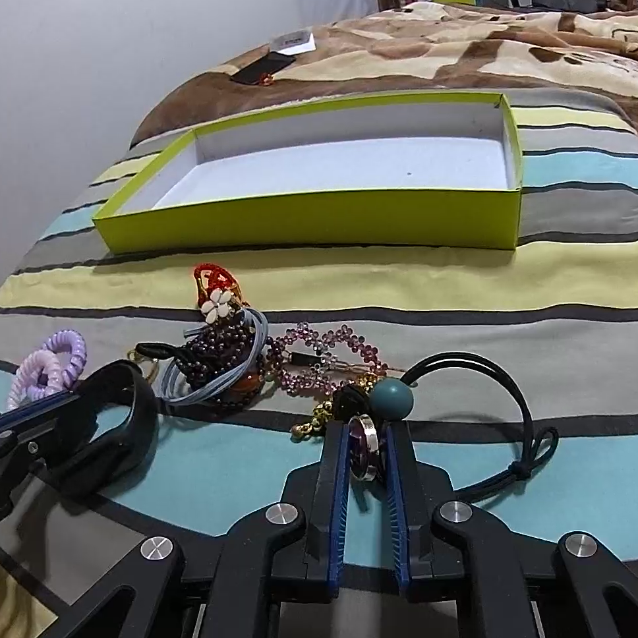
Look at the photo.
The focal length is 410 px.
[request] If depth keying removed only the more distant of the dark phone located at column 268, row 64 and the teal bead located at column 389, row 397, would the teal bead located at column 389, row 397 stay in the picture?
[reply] Yes.
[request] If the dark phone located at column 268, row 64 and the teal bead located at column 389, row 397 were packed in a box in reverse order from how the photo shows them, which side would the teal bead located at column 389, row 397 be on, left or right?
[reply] Left.
